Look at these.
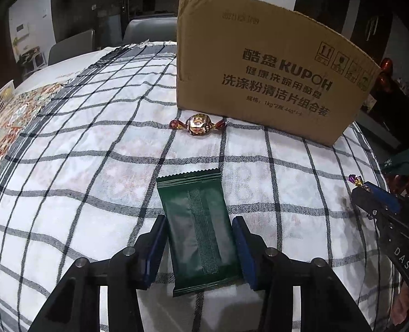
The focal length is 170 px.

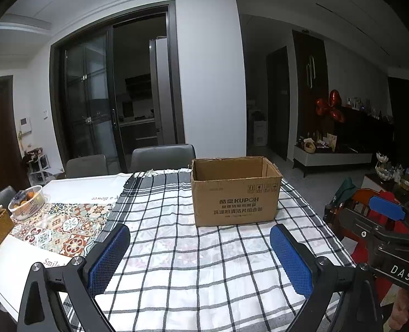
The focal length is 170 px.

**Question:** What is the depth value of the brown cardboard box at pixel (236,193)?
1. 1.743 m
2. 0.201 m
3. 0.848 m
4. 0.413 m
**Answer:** 4

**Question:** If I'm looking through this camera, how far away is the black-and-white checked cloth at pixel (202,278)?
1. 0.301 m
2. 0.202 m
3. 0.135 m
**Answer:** 1

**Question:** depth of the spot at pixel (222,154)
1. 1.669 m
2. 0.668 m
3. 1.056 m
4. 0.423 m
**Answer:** 1

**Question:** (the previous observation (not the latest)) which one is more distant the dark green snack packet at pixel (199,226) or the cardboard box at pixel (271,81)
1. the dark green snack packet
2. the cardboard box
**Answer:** 2

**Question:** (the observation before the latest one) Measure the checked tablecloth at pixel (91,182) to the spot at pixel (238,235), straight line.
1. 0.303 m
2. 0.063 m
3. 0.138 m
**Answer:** 3

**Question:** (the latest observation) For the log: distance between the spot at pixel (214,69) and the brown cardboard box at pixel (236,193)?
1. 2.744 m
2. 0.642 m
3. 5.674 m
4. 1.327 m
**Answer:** 4

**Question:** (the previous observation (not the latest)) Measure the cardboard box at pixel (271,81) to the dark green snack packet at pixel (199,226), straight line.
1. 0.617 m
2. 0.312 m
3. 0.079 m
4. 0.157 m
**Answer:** 4

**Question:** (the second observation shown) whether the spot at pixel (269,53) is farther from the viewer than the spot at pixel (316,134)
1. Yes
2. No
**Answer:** 1

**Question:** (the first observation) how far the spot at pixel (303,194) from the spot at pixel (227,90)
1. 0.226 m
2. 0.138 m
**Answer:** 2

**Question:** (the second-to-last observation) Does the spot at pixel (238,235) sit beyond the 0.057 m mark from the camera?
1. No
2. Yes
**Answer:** 2

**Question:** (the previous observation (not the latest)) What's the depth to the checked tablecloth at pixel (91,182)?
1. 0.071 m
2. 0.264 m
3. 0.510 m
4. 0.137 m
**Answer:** 4

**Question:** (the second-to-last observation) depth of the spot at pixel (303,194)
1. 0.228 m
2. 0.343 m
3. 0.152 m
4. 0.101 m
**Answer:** 3

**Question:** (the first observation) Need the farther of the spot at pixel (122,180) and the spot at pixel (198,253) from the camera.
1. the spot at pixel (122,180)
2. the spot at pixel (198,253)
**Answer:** 1

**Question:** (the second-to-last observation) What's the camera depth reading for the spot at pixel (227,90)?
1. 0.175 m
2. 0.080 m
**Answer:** 1

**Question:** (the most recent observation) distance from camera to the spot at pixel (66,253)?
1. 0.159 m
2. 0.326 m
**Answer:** 2

